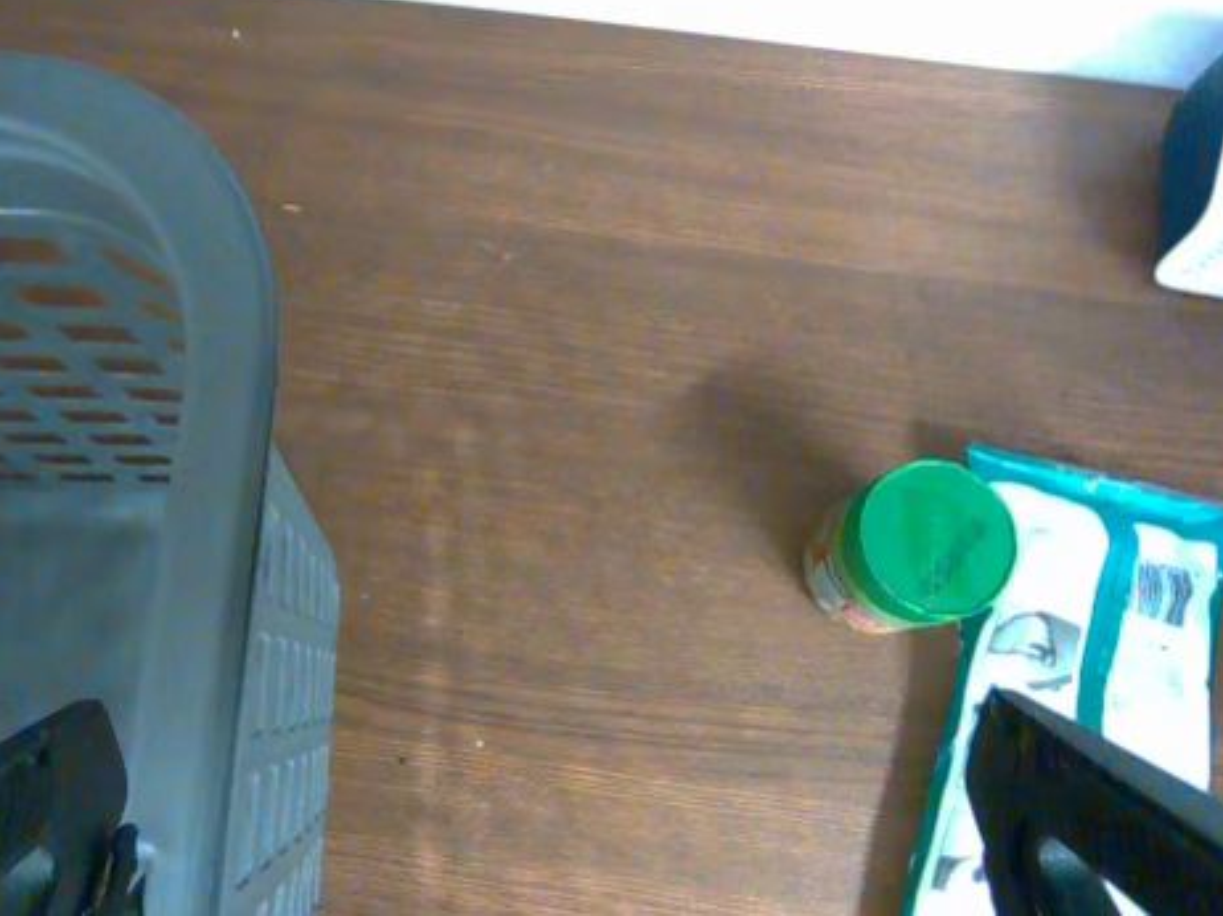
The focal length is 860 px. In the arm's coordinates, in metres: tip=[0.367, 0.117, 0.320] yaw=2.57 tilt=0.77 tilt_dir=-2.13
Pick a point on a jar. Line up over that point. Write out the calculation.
Jar: pixel (914, 544)
Where the gripper would land: (549, 729)
Error right in the picture ≈ 0.150 m
Error up in the picture ≈ 0.075 m
Picture right, in the arm's axes = (cos(yaw), sin(yaw)) = (cos(2.57), sin(2.57)) = (-0.841, 0.541)
Picture up, in the arm's axes = (-sin(yaw), cos(yaw)) = (-0.541, -0.841)
Move = error right × picture right + error up × picture up = 0.150 × (-0.841, 0.541) + 0.075 × (-0.541, -0.841) = (-0.167, 0.018) m
Goal = tip + move = (0.367, 0.117) + (-0.167, 0.018) = (0.200, 0.135) m
Length of the move = √((-0.167)² + 0.018²) = 0.168 m
Lined up before the move (within 0.02 m)? 0.168 ≥ 0.02, so no
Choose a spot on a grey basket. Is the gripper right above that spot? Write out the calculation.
Grey basket: pixel (9, 530)
Where the gripper would land: (549, 729)
Error right in the picture ≈ -0.264 m
Error up in the picture ≈ 0.088 m
Picture right, in the arm's axes = (cos(yaw), sin(yaw)) = (cos(2.57), sin(2.57)) = (-0.841, 0.541)
Picture up, in the arm's axes = (-sin(yaw), cos(yaw)) = (-0.541, -0.841)
Move = error right × picture right + error up × picture up = -0.264 × (-0.841, 0.541) + 0.088 × (-0.541, -0.841) = (0.174, -0.217) m
Goal = tip + move = (0.367, 0.117) + (0.174, -0.217) = (0.541, -0.100) m
Length of the move = √(0.174² + (-0.217)²) = 0.278 m
Lined up (within 0.02 m)? 0.278 ≥ 0.02, so no
